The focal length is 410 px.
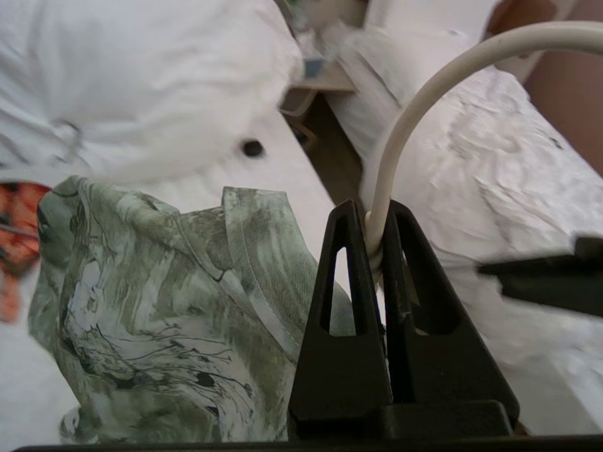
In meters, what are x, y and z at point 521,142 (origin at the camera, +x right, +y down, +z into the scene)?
(0.824, -0.315, 1.473)

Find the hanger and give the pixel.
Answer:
(433, 94)

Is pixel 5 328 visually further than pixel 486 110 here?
No

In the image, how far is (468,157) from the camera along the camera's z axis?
4.474 ft

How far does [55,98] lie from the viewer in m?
0.808

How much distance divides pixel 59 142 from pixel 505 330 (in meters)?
1.240

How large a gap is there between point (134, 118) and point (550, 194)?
1.274 m

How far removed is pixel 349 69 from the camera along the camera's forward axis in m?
1.802

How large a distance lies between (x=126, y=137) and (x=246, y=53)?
0.359m

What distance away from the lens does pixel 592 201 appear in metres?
1.368

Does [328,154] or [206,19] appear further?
[328,154]

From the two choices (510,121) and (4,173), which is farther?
(510,121)

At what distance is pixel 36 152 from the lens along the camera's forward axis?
0.839 m

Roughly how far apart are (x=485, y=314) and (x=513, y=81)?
42.44 inches

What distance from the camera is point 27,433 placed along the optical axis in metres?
0.628

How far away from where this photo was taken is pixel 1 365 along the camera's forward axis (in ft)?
2.225

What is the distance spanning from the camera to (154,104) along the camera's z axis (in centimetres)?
87.2

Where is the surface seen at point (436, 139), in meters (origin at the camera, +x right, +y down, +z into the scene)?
(0.471, -0.302, 1.399)
